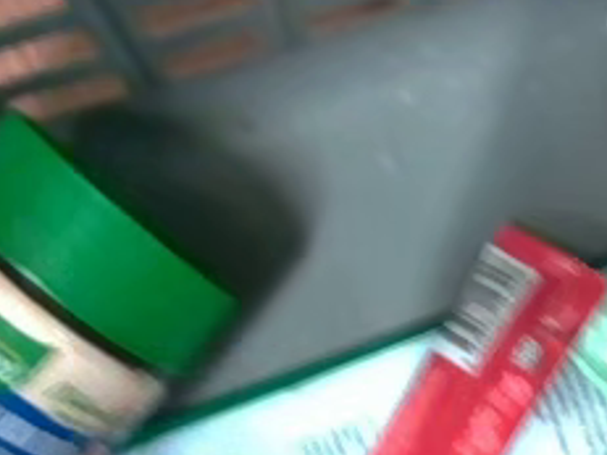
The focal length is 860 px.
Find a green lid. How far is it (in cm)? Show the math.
Location: (27, 203)
Endpoints: (47, 296), (121, 211)
Size in pixels = sqrt((121 - 47)**2 + (296 - 211)**2) = 113 px
Physical size ~ 2.2 cm
Distance = focal length * physical size / size in pixels = 860 * 2.2 / 113 = 16.7 cm
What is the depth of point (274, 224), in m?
0.234
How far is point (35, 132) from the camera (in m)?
0.168
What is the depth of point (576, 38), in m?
0.244
